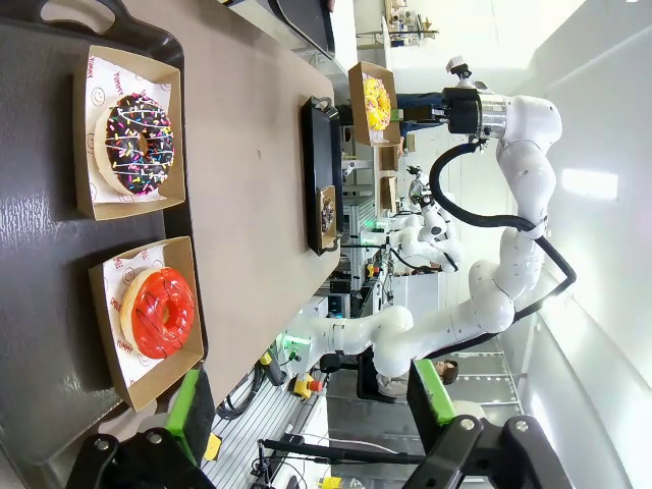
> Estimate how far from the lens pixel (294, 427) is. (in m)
1.188 metres
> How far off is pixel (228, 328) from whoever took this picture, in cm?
54.2 centimetres
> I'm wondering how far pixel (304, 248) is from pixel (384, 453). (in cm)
58.0 centimetres
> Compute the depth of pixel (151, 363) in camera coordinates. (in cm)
35.2 centimetres
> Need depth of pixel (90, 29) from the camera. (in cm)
24.6 centimetres
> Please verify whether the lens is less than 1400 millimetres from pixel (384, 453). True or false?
True
